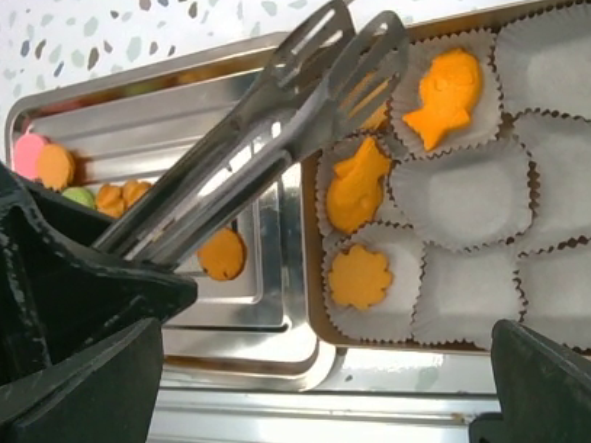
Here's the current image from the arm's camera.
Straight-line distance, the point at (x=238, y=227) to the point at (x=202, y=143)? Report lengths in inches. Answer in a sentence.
That's roughly 7.2 inches.
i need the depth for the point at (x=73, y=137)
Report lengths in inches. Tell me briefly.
Looks like 21.4 inches.
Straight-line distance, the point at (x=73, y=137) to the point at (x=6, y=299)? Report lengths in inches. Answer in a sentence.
That's roughly 15.5 inches.
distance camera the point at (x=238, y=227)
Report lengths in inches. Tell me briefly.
Roughly 17.6 inches from the viewpoint.
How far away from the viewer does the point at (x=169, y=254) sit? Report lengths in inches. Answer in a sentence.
The depth is 10.0 inches.
